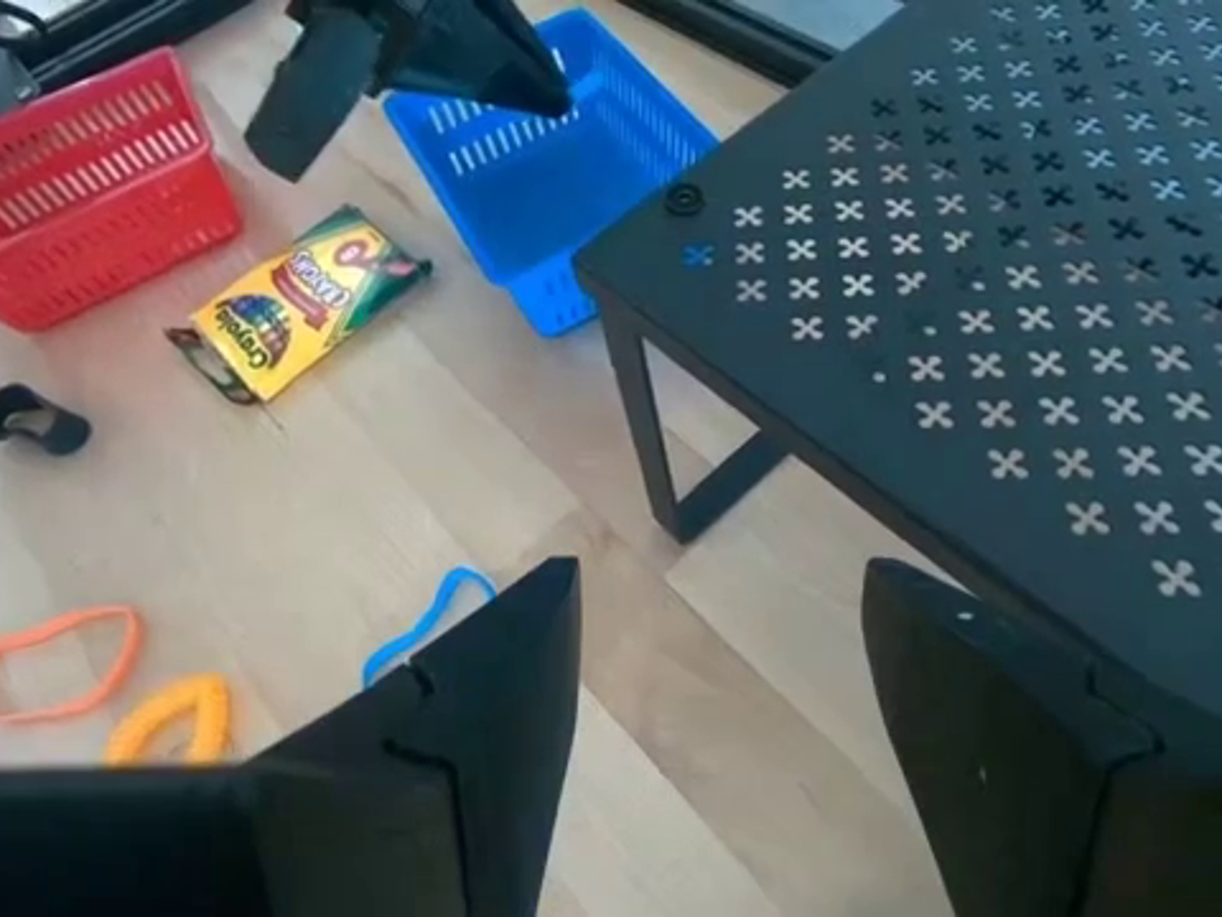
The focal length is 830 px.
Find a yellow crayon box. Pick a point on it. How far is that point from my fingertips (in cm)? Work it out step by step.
Where the fingertips would meet: pixel (736, 593), depth: about 10.9 cm
Yellow crayon box: pixel (316, 291), depth: about 40.3 cm
Forward = object depth - fingertip depth = 40.3 - 10.9 = 29.4 cm
Right of the fingertips: about -17.7 cm
Down from the fingertips: about -9.7 cm
Distance = sqrt(forward^2 + right^2 + down^2) = sqrt(29.4^2 + (-17.7)^2 + (-9.7)^2) = 35.7 cm
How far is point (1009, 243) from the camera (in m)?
0.178
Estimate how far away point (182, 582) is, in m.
0.342
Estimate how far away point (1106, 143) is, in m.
0.187
